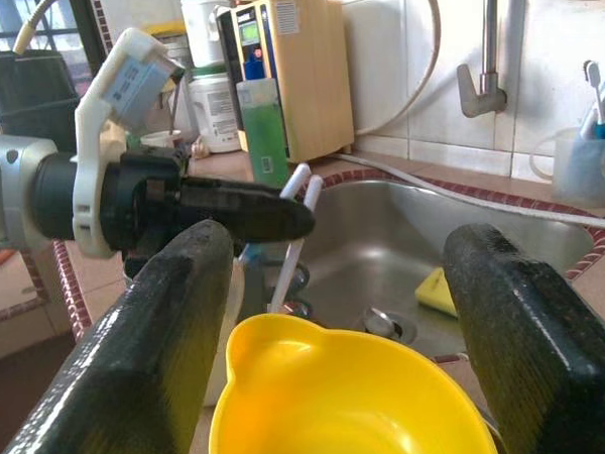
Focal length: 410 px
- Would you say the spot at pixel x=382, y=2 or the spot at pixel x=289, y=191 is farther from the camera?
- The spot at pixel x=382, y=2
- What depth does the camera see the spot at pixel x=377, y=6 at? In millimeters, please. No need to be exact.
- Approximately 678 millimeters
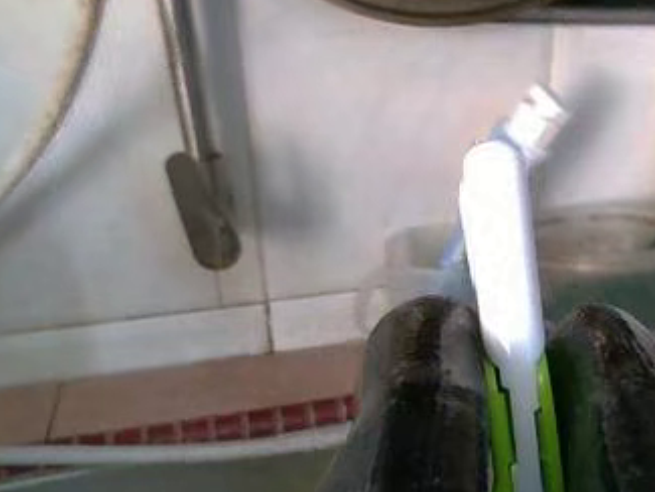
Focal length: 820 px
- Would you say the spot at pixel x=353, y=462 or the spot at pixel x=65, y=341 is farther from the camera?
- The spot at pixel x=65, y=341
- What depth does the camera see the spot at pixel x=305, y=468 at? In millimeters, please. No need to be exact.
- Approximately 488 millimeters
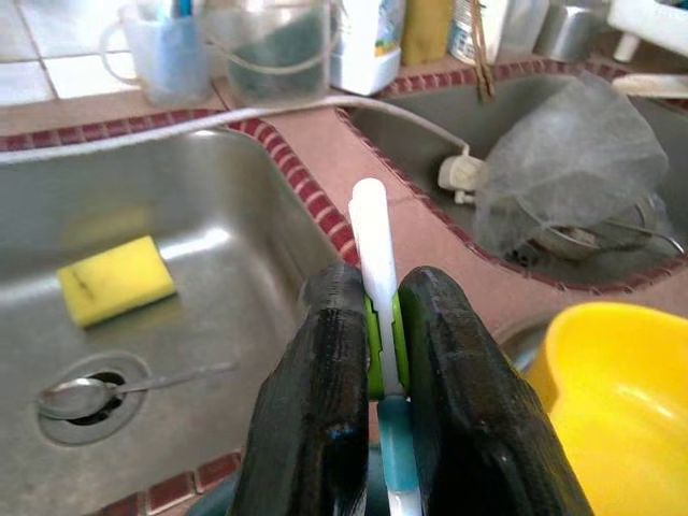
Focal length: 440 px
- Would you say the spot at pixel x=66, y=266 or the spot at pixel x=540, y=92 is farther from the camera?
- The spot at pixel x=540, y=92
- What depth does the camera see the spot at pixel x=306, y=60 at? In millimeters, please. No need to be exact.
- Approximately 390 millimeters
